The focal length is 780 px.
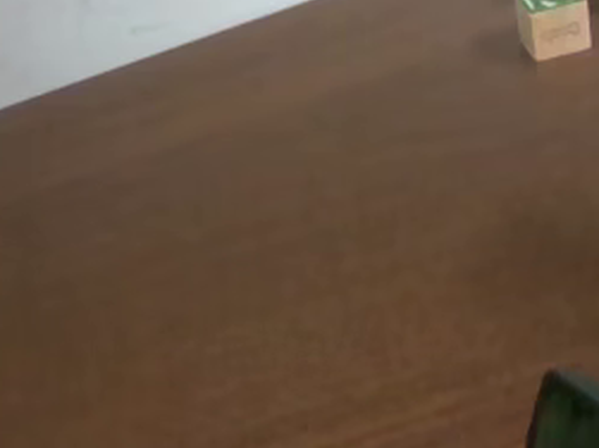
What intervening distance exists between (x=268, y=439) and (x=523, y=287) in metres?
0.118

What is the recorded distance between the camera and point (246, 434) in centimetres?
30.4

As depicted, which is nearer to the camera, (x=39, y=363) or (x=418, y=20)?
(x=39, y=363)

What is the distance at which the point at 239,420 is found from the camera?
1.020ft

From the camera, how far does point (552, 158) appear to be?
1.277 feet

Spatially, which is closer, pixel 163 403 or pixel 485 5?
pixel 163 403

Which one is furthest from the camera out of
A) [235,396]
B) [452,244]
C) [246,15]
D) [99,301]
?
[246,15]

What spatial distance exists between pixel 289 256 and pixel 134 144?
0.176m

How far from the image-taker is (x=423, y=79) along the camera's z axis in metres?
0.473

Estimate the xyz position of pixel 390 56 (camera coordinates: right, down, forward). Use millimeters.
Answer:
(56, -108, 507)

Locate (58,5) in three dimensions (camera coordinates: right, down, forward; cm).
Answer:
(-18.6, -16.9, 56.8)

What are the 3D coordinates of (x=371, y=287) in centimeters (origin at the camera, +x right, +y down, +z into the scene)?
(2.9, 2.7, 35.0)

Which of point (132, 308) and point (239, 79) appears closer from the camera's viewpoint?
point (132, 308)

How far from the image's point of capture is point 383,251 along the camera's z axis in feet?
1.201

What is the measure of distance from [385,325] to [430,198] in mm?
82

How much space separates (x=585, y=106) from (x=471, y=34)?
111mm

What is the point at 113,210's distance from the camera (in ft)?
1.471

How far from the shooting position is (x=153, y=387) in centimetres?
33.3

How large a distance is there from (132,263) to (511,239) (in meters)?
0.184

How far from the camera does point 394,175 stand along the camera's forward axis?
16.11 inches

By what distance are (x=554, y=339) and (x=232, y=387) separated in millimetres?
123

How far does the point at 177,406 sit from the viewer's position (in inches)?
12.69

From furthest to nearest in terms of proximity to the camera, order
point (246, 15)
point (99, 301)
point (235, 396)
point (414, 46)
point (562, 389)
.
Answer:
point (246, 15) → point (414, 46) → point (99, 301) → point (235, 396) → point (562, 389)
